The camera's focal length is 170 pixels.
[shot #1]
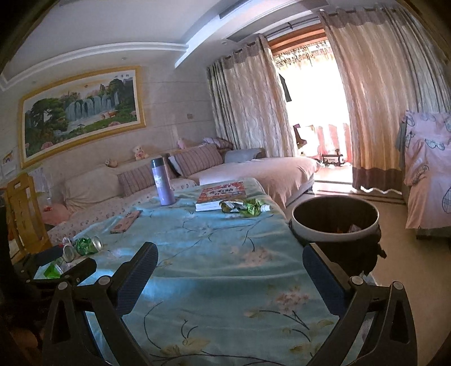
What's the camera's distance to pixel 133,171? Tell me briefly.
Around 194 centimetres.
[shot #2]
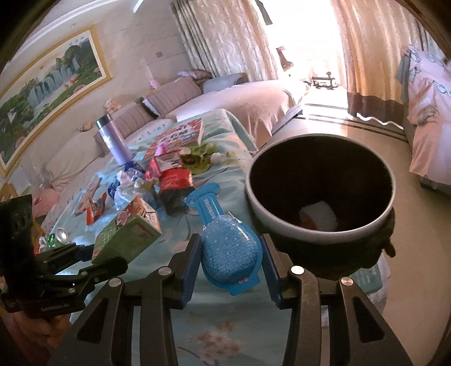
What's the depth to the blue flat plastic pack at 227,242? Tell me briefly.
Close to 11 centimetres.
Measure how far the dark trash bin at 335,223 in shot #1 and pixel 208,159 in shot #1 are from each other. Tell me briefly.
I'd say 216 centimetres.
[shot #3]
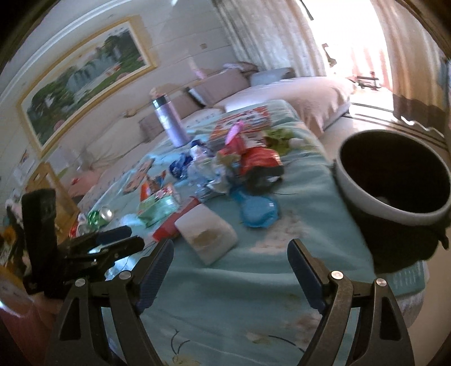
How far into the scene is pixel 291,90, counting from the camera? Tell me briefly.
Pixel 291,90 sits about 109 centimetres away.
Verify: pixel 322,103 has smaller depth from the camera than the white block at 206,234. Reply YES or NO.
NO.
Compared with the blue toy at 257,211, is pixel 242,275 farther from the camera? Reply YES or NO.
NO.
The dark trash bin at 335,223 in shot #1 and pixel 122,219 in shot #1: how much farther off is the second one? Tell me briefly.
by 20 centimetres
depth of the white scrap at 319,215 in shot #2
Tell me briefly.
It's about 30 centimetres away.
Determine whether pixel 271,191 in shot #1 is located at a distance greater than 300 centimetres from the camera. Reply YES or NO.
NO.
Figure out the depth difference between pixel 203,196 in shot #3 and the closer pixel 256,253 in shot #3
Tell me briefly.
Pixel 203,196 in shot #3 is farther by 11 centimetres.
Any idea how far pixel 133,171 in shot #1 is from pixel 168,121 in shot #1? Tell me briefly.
Around 102 centimetres.
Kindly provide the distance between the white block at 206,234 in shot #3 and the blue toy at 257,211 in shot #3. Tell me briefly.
It's about 7 centimetres.
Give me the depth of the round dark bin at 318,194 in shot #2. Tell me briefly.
Its depth is about 31 centimetres.
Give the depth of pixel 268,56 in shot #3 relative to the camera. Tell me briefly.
It's about 179 centimetres away.
